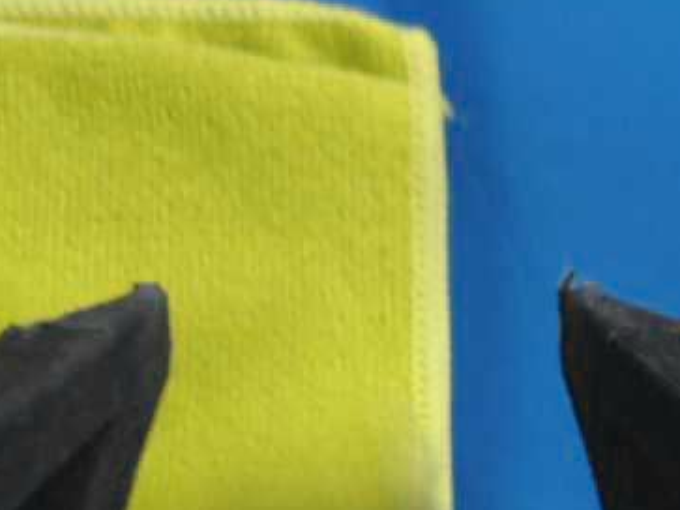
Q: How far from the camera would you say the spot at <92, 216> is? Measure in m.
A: 0.189 m
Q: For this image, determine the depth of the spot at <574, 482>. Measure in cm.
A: 19.6 cm
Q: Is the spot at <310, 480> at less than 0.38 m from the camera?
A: yep
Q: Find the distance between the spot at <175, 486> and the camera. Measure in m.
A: 0.184 m
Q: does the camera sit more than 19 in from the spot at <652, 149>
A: nope
